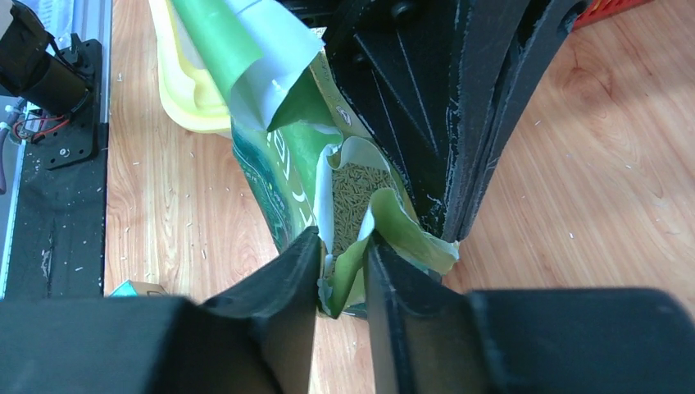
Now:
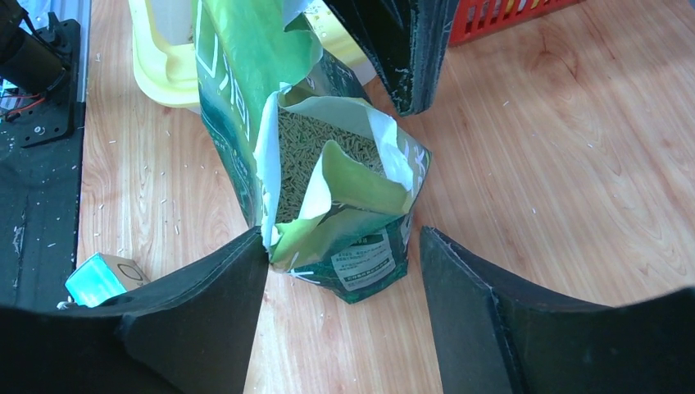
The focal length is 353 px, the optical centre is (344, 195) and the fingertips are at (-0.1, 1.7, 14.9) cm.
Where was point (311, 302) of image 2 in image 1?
[342, 330]
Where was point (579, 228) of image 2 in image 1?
[620, 254]
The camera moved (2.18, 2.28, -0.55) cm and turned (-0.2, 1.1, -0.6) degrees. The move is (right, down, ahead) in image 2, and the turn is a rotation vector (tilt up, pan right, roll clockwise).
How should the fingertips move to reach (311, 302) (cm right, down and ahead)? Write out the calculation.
Match in image 1: (342, 330)
Lens distortion: small
With the camera's turn undone = (342, 330) rotated by (0.2, -1.1, 0.6) degrees = (334, 329)
Parallax in y = 329 − 302 = 27 px
Pixels from centre = 329 − 195 = 134 px
Depth = (focal length × move down − pixels from centre × move ahead) / parallax = (353 × 2.28 − 134 × (-0.55)) / 27 = (804.84 − (-73.7)) / 27 = 878.54 / 27 = 32.5 cm
Right of the camera = (x − centre x) × depth / focal length = (311 − 344) × 32.5 / 353 = -3.0 cm
Down from the camera = (y − centre y) × depth / focal length = (302 − 195) × 32.5 / 353 = 9.9 cm
Offset = (right, down, depth) − fingertips = (-3.0, 9.9, 32.5) − (-0.1, 1.7, 14.9) = (-2.9, 8.2, 17.6) cm
If I closed now, would that point be between the fingertips? no
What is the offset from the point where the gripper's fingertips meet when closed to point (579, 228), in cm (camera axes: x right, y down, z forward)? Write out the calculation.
Match in image 1: (620, 254)
Lens distortion: small
With the camera's turn undone = (620, 254) rotated by (0.2, -1.1, 0.6) degrees = (608, 255)
Parallax in x = 608 − 579 = 29 px
Pixels from centre = 608 − 344 = 264 px
Depth = (focal length × move right − pixels from centre × move ahead) / parallax = (353 × 2.18 − 264 × (-0.55)) / 29 = (769.54 − (-145.2)) / 29 = 914.74 / 29 = 31.5 cm
Right of the camera ≈ 21.3 cm
Down from the camera ≈ 3.0 cm
Offset = (right, down, depth) − fingertips = (21.3, 3.0, 31.5) − (-0.1, 1.7, 14.9) = (21.4, 1.3, 16.6) cm
If I closed now, would that point be between the fingertips? no
